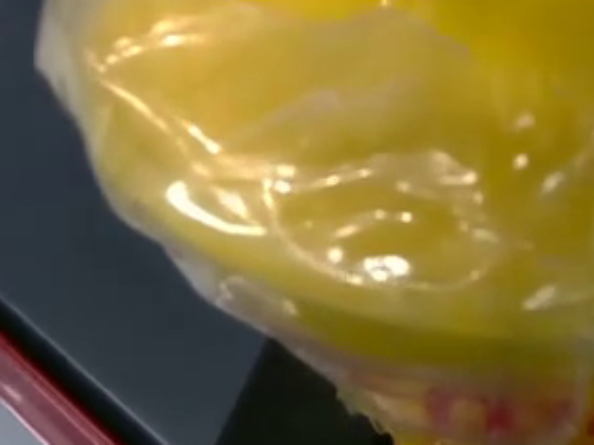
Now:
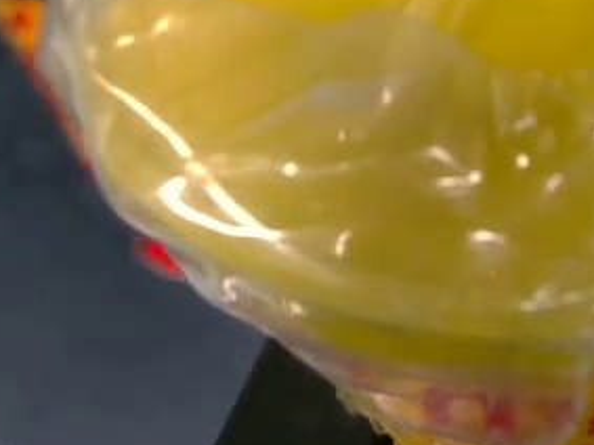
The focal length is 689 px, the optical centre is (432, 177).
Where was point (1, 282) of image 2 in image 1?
[116, 242]
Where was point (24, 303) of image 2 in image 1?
[137, 263]
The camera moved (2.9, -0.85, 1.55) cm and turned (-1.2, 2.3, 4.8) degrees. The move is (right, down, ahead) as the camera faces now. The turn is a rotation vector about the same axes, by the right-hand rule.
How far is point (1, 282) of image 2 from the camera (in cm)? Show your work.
In image 1: (116, 242)
Lens distortion: small
Without the rotation = (116, 242) rotated by (1.2, -2.3, -4.8) degrees = (89, 256)
Shift in x = 89 - 1 = 88 px
Pixels from centre = 89 - 432 = -343 px
Depth = (focal length * move right - pixels from centre * move ahead) / shift = (689 * 2.9 - (-343) * 1.55) / 88 = (1998.1 - (-531.65)) / 88 = 2529.75 / 88 = 28.7 cm
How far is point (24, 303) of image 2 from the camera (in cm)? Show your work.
In image 1: (137, 263)
Lens distortion: small
Without the rotation = (137, 263) rotated by (1.2, -2.3, -4.8) degrees = (112, 276)
Shift in x = 112 - 24 = 88 px
Pixels from centre = 112 - 432 = -320 px
Depth = (focal length * move right - pixels from centre * move ahead) / shift = (689 * 2.9 - (-320) * 1.55) / 88 = (1998.1 - (-496)) / 88 = 2494.1 / 88 = 28.3 cm
